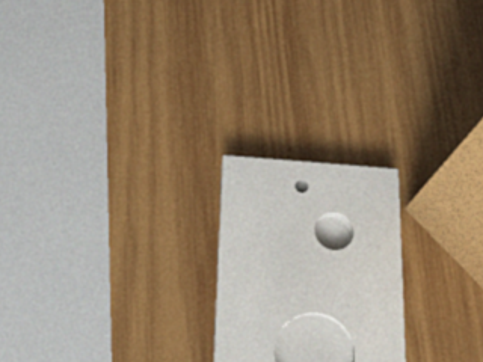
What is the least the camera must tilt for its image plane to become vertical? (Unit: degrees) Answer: 67°
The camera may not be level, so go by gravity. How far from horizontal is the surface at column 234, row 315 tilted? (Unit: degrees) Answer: 0°
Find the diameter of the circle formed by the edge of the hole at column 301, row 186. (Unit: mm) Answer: 6 mm
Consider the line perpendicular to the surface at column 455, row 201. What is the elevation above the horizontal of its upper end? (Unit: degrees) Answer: 0°
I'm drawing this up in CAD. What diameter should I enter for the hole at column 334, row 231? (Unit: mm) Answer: 17 mm
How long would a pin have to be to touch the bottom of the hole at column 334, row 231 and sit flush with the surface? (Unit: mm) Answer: 6 mm
